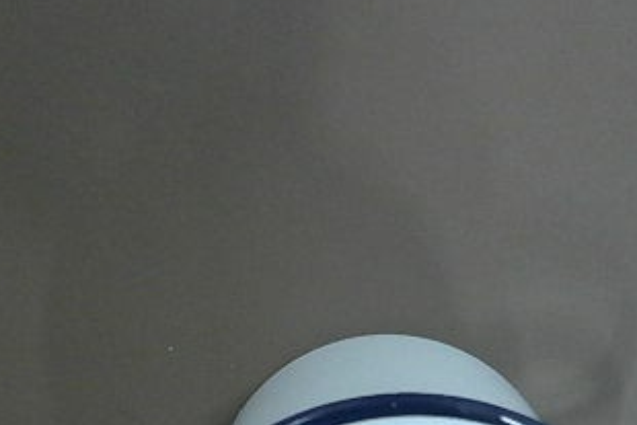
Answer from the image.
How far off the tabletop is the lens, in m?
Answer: approx. 0.270 metres
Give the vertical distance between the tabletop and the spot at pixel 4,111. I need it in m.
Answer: approx. 0.000 metres
